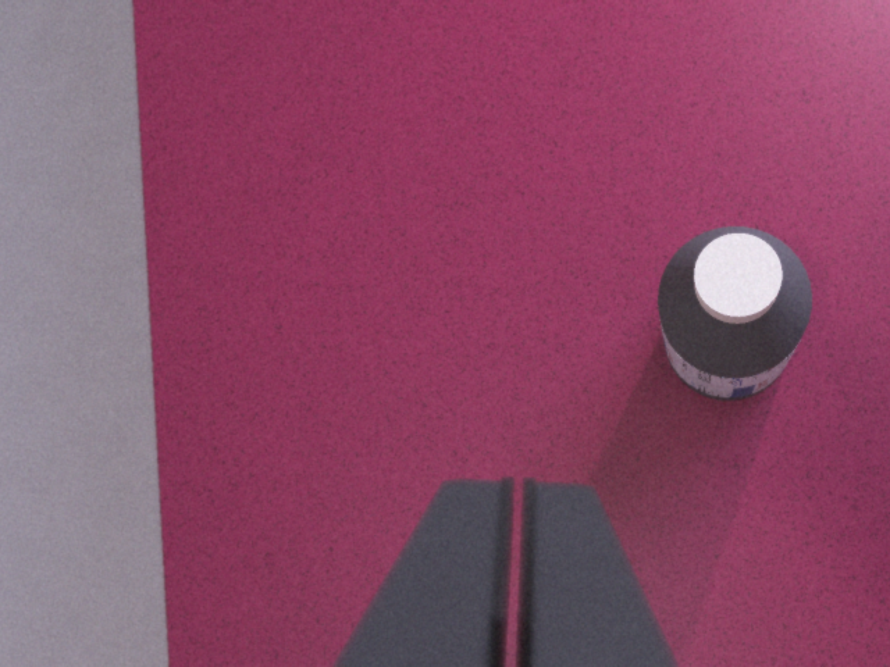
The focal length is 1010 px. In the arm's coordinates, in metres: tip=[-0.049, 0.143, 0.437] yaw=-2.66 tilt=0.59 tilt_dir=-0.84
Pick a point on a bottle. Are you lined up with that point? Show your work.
Bottle: at (733, 311)
Where the gripper would land: (659, 516)
Error right in the picture ≈ 0.029 m
Error up in the picture ≈ 0.071 m
Picture right, in the arm's axes = (cos(yaw), sin(yaw)) = (cos(-2.66), sin(-2.66)) = (-0.886, -0.463)
Picture up, in the arm's axes = (-sin(yaw), cos(yaw)) = (0.463, -0.886)
Move = error right × picture right + error up × picture up = 0.029 × (-0.886, -0.463) + 0.071 × (0.463, -0.886) = (0.007, -0.076) m
Target = tip + move = (-0.049, 0.143) + (0.007, -0.076) = (-0.042, 0.067) m
Distance to move = √(0.007² + (-0.076)²) = 0.076 m
Lined up (within 0.02 m)? 0.076 ≥ 0.02, so no
